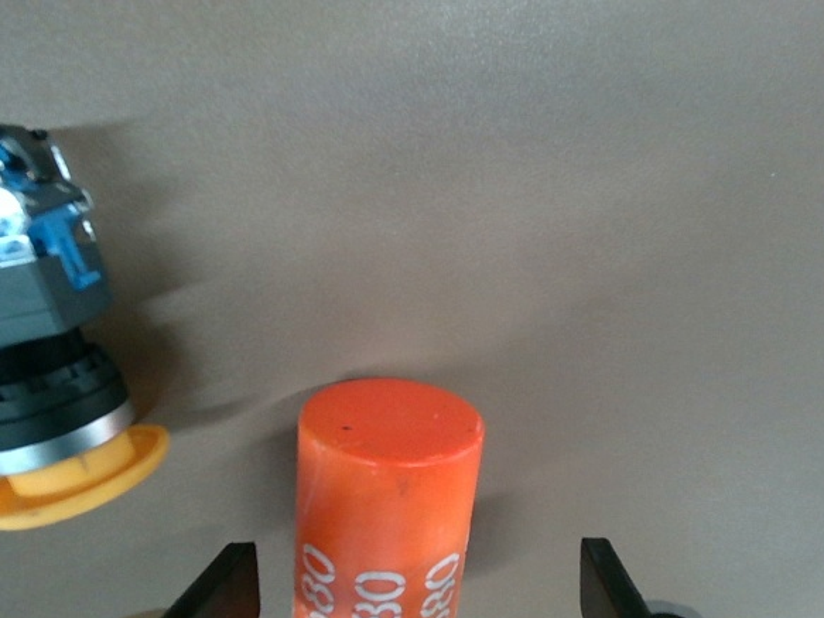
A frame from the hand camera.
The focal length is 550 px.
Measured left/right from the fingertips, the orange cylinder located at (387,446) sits 5 millimeters left.
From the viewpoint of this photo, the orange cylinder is 123 millimeters away.
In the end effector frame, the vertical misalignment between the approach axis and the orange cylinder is 43 millimeters up.
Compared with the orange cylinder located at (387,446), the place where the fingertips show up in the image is lower.
